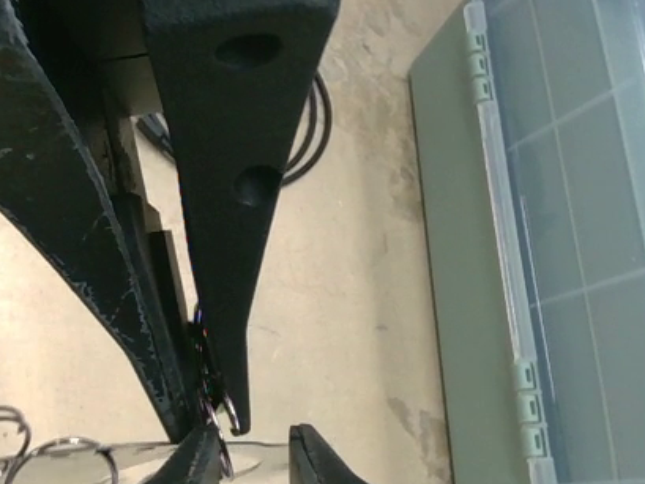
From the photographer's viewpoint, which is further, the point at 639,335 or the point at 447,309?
the point at 447,309

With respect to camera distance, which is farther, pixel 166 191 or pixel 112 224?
pixel 166 191

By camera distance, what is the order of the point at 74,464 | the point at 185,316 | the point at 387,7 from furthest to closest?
the point at 387,7
the point at 74,464
the point at 185,316

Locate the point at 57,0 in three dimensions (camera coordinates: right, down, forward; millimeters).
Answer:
(-34, -31, 87)

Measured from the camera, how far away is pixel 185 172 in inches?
3.99

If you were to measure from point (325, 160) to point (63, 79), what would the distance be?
0.468 metres

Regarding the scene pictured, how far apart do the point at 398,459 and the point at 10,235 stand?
307 mm

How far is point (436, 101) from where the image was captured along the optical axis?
57.0 cm

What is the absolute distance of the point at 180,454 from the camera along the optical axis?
0.360ft

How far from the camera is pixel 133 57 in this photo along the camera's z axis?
113mm

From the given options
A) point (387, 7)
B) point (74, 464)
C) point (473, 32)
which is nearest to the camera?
point (74, 464)

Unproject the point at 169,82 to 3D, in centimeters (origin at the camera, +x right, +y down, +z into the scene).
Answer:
(-1.8, -1.9, 8.1)

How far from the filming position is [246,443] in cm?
44.0

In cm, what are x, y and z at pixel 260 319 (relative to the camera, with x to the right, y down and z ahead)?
(-4.4, 5.4, 47.6)

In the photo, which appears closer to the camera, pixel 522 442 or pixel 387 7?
pixel 522 442

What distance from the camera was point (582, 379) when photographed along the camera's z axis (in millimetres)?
409

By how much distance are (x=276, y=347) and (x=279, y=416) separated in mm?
48

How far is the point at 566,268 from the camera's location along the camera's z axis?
429 millimetres

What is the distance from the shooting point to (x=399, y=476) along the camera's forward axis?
1.598 feet

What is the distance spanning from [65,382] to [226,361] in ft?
0.975

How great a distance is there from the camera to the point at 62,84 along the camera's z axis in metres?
0.086

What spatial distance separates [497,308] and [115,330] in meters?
0.374

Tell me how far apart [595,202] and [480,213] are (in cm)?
8.9
